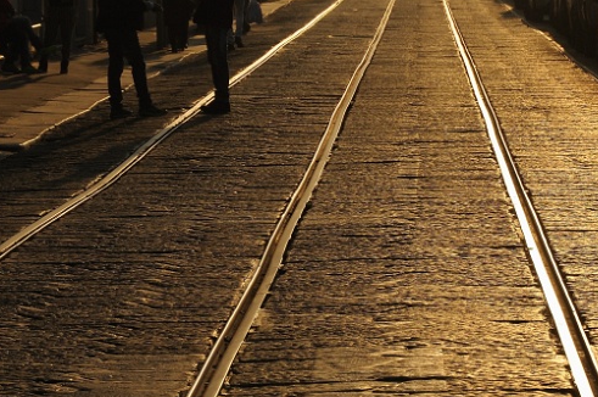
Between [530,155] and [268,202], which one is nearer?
[268,202]

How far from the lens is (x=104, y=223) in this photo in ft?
42.6

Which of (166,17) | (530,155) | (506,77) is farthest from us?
(166,17)

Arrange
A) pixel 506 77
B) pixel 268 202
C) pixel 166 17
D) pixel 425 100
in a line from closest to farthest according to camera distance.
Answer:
pixel 268 202, pixel 425 100, pixel 506 77, pixel 166 17

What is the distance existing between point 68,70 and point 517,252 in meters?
18.6

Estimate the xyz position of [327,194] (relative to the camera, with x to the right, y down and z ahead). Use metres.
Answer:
(0.19, -0.03, 14.27)

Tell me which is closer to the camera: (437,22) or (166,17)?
(166,17)

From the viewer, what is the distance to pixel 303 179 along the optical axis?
599 inches

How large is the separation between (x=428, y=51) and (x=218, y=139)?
1512 centimetres

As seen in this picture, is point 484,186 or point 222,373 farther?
point 484,186

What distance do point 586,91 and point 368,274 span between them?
14.4 metres

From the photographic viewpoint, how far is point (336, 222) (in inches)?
506

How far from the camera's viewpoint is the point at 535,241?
11.9m

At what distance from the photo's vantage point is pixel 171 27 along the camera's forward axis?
112 ft

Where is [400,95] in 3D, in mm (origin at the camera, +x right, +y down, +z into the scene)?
(1161, -1183, 23821)

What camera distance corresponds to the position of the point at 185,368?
8.37 metres

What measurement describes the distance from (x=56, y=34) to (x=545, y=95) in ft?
35.1

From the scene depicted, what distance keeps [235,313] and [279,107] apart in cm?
1260

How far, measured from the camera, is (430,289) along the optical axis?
1019 centimetres

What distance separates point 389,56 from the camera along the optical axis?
105 ft

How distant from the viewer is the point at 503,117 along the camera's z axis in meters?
20.8

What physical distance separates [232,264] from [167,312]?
1.48 metres

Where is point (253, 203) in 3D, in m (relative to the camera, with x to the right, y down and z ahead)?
(-0.30, 0.04, 13.82)
